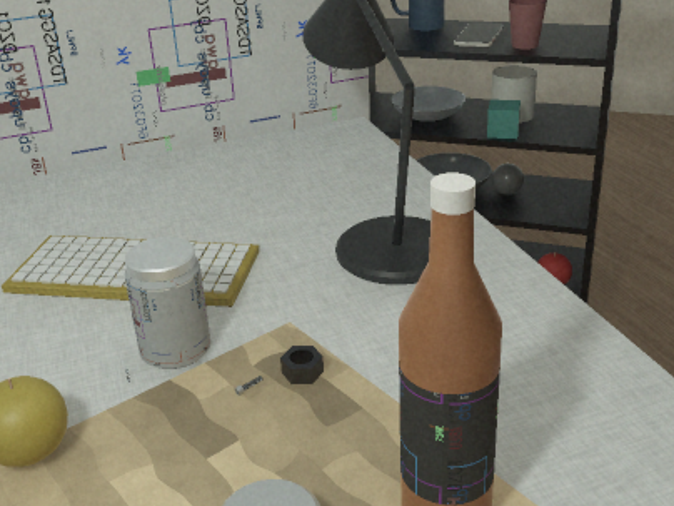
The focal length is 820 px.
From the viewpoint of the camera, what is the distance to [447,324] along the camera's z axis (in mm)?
580

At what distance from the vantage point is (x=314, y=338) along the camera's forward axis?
92.1 cm

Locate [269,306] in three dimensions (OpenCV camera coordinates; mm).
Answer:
(-80, 63, 979)

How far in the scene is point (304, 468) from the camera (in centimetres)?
75.1

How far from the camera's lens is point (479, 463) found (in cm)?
64.2

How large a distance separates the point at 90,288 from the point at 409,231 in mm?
412

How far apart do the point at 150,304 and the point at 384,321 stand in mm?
267

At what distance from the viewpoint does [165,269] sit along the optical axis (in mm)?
821

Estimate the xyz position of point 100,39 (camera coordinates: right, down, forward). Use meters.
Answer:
(-0.373, -0.337, 1.276)

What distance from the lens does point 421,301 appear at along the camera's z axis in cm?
59.0

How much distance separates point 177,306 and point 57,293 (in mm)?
252

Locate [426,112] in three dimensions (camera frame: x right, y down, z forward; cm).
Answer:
(17.8, -27.9, 163.4)

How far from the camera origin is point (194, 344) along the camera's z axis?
87.5 cm

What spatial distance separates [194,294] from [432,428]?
1.084 ft

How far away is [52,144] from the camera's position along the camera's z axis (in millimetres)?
1327

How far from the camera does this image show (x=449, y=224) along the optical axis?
558mm
